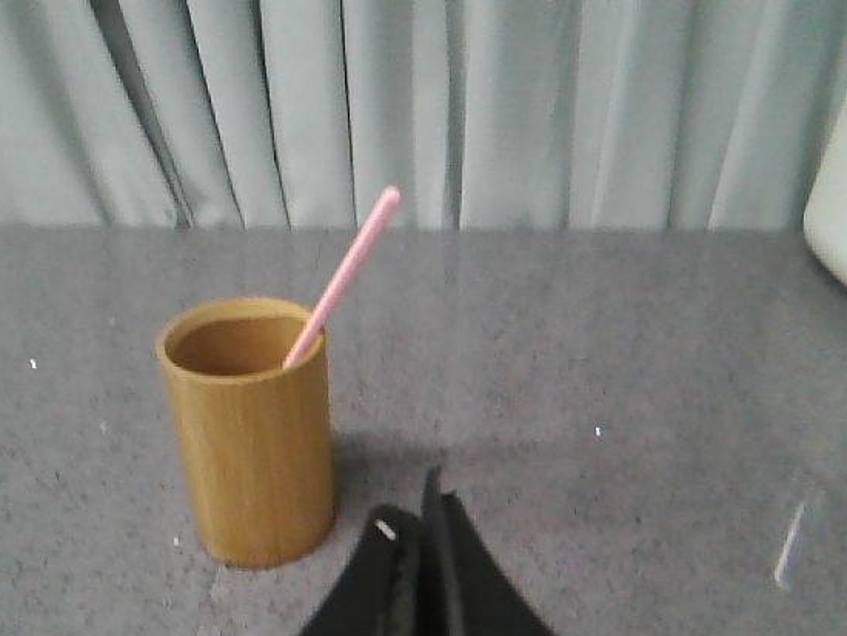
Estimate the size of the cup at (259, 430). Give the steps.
Actual size ≈ 14.5 cm
Edge pixels: (230, 299), (289, 559)
Apparent size = sqrt((289 - 230)^2 + (559 - 299)^2) = 267 px
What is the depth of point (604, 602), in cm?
40.0
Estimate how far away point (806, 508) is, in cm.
45.3
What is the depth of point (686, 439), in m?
0.507
